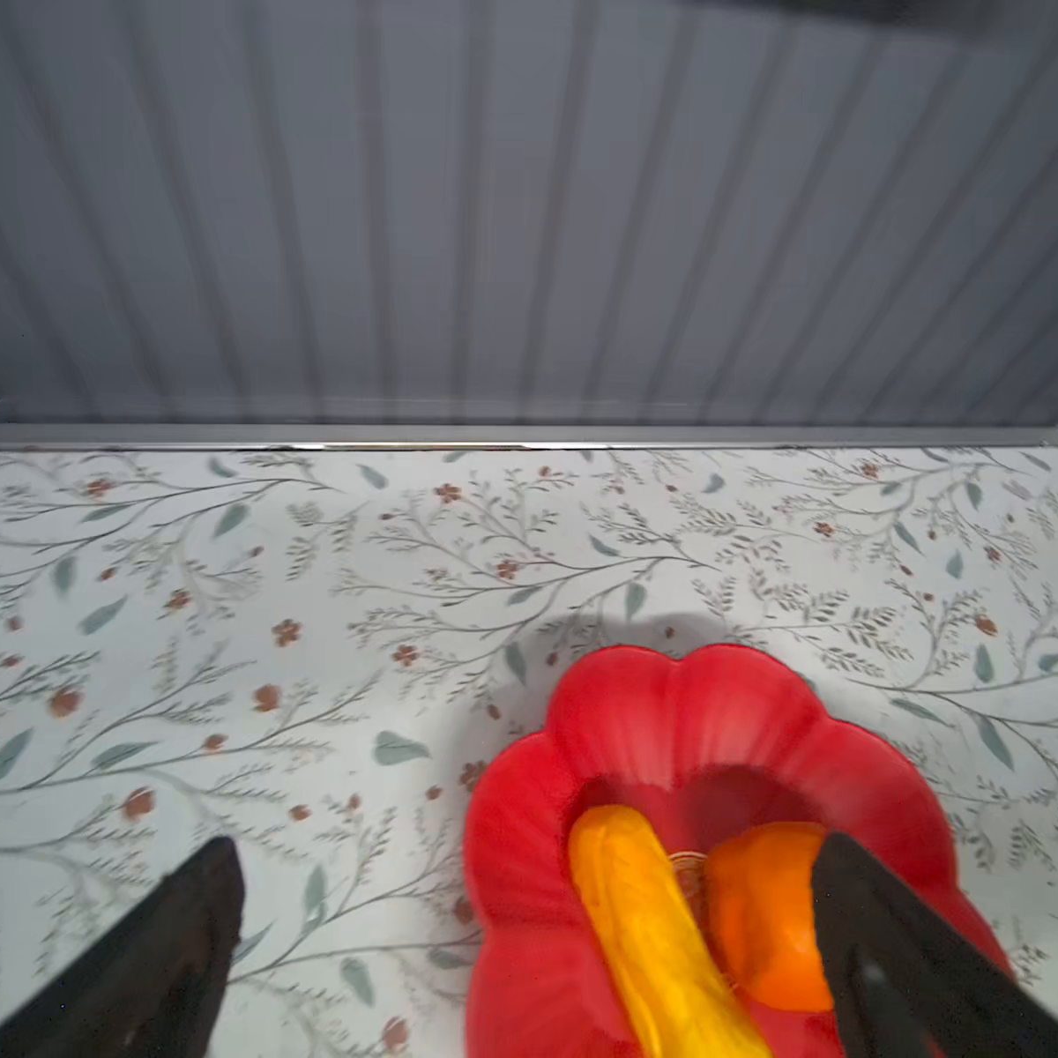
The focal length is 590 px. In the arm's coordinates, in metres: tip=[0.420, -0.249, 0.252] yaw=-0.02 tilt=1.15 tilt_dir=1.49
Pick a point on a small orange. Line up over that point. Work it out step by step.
Small orange: at (763, 931)
Where the gripper would land: (454, 989)
Offset right in the picture ≈ 0.128 m
Offset up in the picture ≈ 0.016 m
Picture right, in the arm's axes = (cos(yaw), sin(yaw)) = (cos(-0.02), sin(-0.02)) = (1.000, -0.020)
Picture up, in the arm's axes = (-sin(yaw), cos(yaw)) = (0.020, 1.000)
Move = offset right · picture right + offset up · picture up = 0.128 · (1.000, -0.020) + 0.016 · (0.020, 1.000) = (0.128, 0.013) m
Goal = tip + move = (0.420, -0.249) + (0.128, 0.013) = (0.548, -0.236) m
Length of the move = √(0.128² + 0.013²) = 0.129 m
Already lined up (within 0.02 m)? 0.129 ≥ 0.02, so no
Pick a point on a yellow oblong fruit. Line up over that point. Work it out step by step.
Yellow oblong fruit: at (686, 1011)
Where the gripper would land: (454, 989)
Offset right in the picture ≈ 0.094 m
Offset up in the picture ≈ -0.010 m
Picture right, in the arm's axes = (cos(yaw), sin(yaw)) = (cos(-0.02), sin(-0.02)) = (1.000, -0.020)
Picture up, in the arm's axes = (-sin(yaw), cos(yaw)) = (0.020, 1.000)
Move = offset right · picture right + offset up · picture up = 0.094 · (1.000, -0.020) + (-0.010) · (0.020, 1.000) = (0.094, -0.012) m
Goal = tip + move = (0.420, -0.249) + (0.094, -0.012) = (0.514, -0.261) m
Length of the move = √(0.094² + (-0.012)²) = 0.095 m
Already lined up (within 0.02 m)? 0.095 ≥ 0.02, so no
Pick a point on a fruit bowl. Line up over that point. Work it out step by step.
Fruit bowl: at (704, 740)
Where the gripper would land: (454, 989)
Offset right in the picture ≈ 0.137 m
Offset up in the picture ≈ 0.109 m
Picture right, in the arm's axes = (cos(yaw), sin(yaw)) = (cos(-0.02), sin(-0.02)) = (1.000, -0.020)
Picture up, in the arm's axes = (-sin(yaw), cos(yaw)) = (0.020, 1.000)
Move = offset right · picture right + offset up · picture up = 0.137 · (1.000, -0.020) + 0.109 · (0.020, 1.000) = (0.139, 0.106) m
Goal = tip + move = (0.420, -0.249) + (0.139, 0.106) = (0.559, -0.143) m
Length of the move = √(0.139² + 0.106²) = 0.175 m
Already lined up (within 0.02 m)? 0.175 ≥ 0.02, so no
